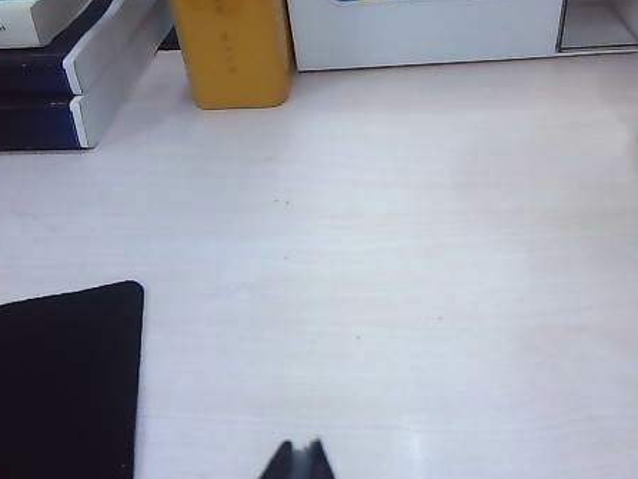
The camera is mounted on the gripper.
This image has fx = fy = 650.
[request] distance camera the point at 487,461
Give it in cm. Reply in plain English.
[reply] That's 21.7 cm.
[request] what is distance of the point at 583,90 to the camera
Give it in cm. Reply in plain English.
[reply] I'd estimate 38.7 cm.
[request] Estimate the distance from the camera to the point at 585,179. Give it in cm. Reply in plain English.
[reply] Roughly 32.3 cm.
[request] How much more depth does the point at 73,79 have than the point at 241,293? Give it in cm. Reply in plain English.
[reply] About 8.2 cm further away.
[request] Estimate depth: the point at 184,99. Give it in cm. Reply in plain English.
[reply] Around 42.0 cm.
